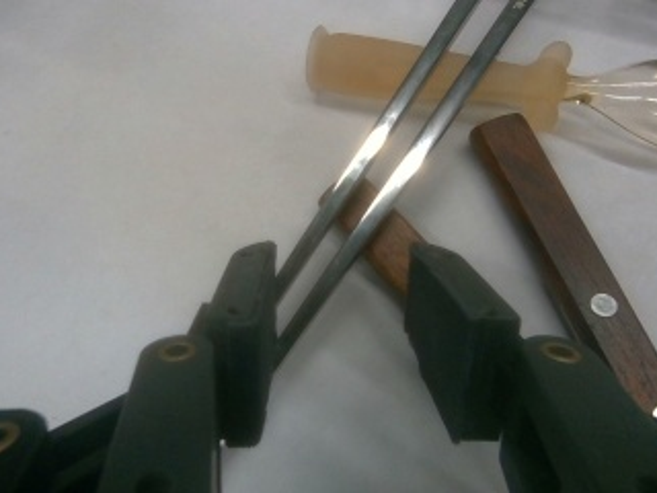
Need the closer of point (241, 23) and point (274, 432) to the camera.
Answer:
point (274, 432)
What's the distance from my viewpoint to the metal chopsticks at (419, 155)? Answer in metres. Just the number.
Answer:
0.140
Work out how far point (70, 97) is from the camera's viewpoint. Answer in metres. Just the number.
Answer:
0.174
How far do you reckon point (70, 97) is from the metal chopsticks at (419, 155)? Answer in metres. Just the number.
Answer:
0.141
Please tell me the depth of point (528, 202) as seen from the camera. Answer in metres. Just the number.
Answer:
0.125
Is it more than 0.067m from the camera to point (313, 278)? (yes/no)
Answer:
Yes
